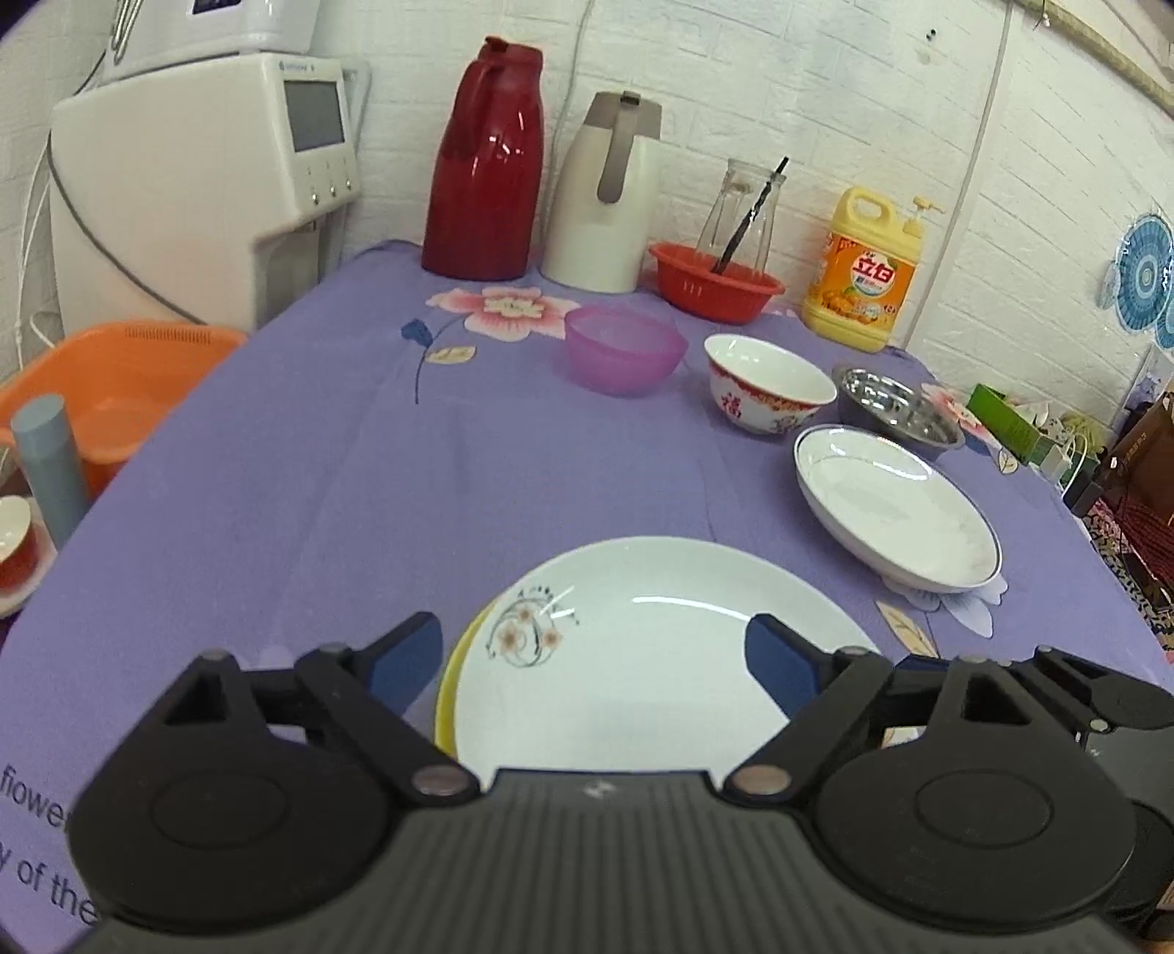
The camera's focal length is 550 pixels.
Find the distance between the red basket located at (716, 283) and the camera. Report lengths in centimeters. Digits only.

61.4

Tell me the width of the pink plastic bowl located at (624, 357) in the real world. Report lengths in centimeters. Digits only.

8.9

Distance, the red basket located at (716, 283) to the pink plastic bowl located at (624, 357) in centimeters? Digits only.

29.1

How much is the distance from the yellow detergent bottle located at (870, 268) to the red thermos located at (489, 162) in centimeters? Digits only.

53.6

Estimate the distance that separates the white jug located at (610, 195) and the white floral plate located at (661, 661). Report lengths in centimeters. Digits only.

51.7

